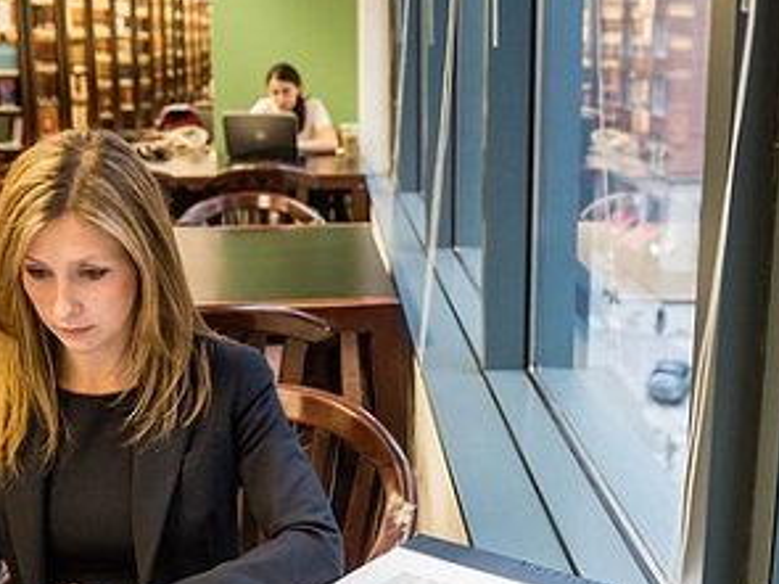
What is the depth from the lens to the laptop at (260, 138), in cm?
537.1
